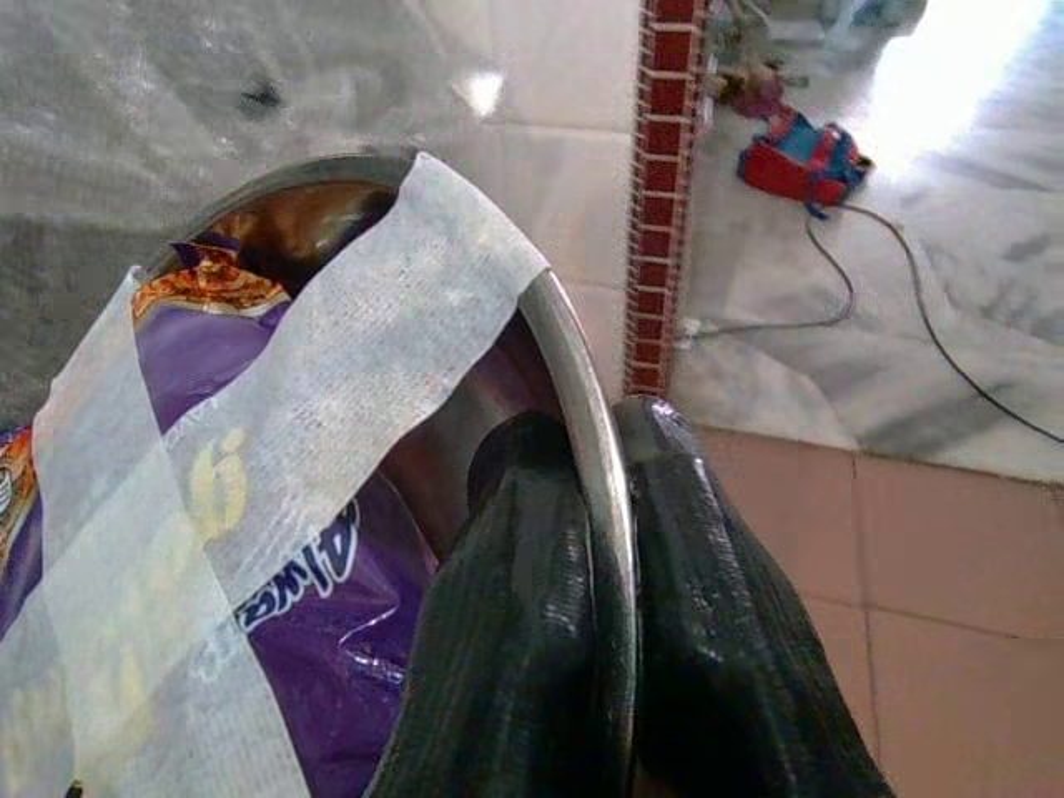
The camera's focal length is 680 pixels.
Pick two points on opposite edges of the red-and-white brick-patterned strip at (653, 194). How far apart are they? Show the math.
True size: about 7.2 cm
Endpoints: (632, 193), (688, 198)
Size in the image = sqrt((688 - 632)^2 + (198 - 193)^2) = 56 px
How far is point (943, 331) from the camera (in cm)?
124.8
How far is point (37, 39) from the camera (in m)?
0.292
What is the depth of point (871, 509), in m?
0.996
